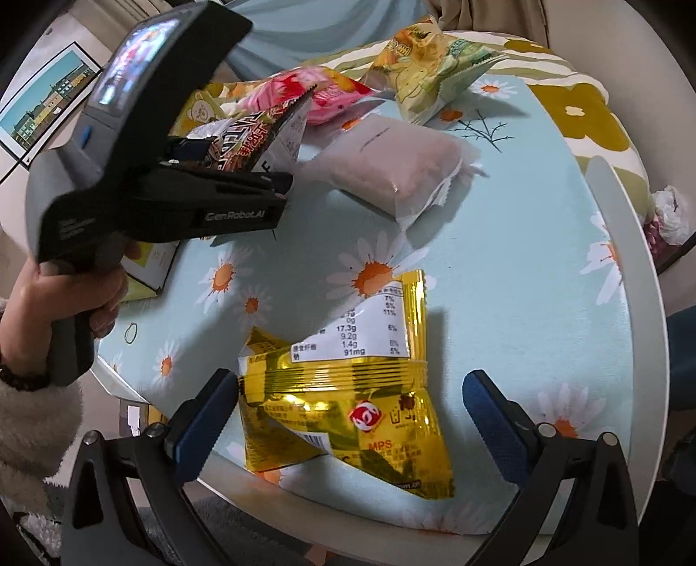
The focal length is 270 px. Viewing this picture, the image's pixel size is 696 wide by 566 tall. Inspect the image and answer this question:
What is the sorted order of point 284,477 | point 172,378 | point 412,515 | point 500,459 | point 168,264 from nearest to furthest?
point 500,459
point 412,515
point 284,477
point 172,378
point 168,264

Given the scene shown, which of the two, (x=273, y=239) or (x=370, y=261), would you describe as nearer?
(x=370, y=261)

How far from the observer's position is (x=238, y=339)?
174 mm

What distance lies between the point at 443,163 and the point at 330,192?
90 mm

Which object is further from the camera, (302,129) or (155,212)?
(302,129)

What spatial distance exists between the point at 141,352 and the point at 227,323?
151 millimetres

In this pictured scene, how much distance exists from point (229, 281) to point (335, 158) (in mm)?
126

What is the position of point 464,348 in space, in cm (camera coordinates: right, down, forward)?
(5.5, 2.4, 11.6)

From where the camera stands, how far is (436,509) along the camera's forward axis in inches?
3.46

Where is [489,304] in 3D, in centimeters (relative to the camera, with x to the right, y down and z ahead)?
(6.9, 0.4, 11.8)

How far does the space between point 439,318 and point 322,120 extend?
0.718 ft

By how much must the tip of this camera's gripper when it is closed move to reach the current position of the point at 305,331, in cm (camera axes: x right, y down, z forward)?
(-2.7, -1.7, 2.7)

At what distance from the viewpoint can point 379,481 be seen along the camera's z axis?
0.343ft

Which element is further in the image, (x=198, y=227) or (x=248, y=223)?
(x=248, y=223)

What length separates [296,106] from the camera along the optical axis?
5.87 inches

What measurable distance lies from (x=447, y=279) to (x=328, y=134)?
19.6cm

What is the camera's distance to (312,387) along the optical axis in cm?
9.1

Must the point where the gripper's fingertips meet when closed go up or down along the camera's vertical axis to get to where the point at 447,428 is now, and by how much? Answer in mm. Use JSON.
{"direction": "down", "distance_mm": 23}

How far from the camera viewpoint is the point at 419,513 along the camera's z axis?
0.294ft

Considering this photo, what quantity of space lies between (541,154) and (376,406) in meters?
0.20

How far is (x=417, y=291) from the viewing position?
0.337ft

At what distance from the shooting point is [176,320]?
0.21m

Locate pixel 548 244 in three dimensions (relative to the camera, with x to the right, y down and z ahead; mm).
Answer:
(109, -29, 114)

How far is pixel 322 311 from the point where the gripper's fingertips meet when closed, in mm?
42

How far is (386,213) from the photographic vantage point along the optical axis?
0.544 feet

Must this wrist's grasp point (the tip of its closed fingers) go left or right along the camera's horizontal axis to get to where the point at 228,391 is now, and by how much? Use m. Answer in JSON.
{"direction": "left", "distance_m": 0.051}

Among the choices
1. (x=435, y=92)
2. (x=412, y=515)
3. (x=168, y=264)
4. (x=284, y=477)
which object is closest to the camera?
(x=412, y=515)
